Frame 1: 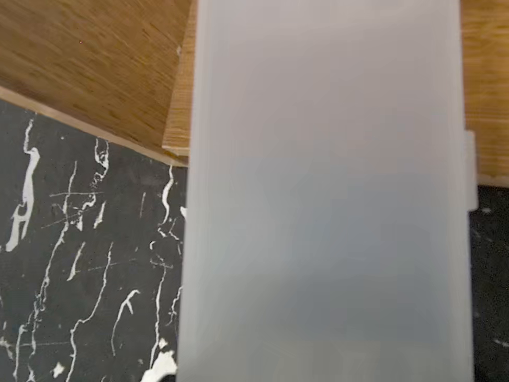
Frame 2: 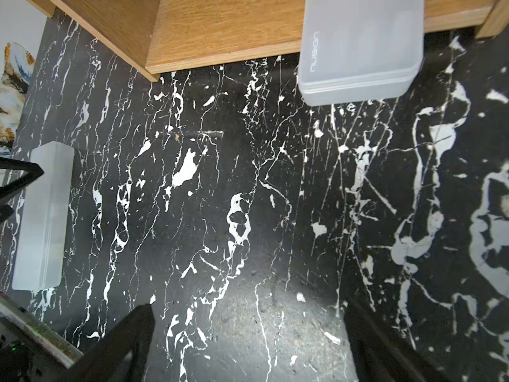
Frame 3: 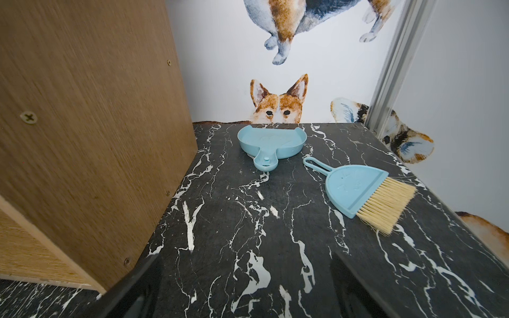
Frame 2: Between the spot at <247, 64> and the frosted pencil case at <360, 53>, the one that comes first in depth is the frosted pencil case at <360, 53>.
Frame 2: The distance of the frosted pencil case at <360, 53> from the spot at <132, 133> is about 10.9 in.
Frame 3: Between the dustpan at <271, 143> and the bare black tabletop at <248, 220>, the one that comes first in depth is the bare black tabletop.
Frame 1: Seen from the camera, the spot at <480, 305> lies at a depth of 4.3 in.
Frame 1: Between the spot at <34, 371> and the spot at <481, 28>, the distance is 9.6 in.
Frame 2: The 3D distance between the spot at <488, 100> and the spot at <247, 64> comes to 7.7 in.
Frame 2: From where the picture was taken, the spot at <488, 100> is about 5.8 in away.
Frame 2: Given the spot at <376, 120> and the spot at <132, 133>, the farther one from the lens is the spot at <132, 133>.
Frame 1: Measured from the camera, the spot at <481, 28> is 4.2 in away.
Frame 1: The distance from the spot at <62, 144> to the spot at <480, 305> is 8.7 in.
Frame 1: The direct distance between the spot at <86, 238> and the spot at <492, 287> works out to 7.4 in.
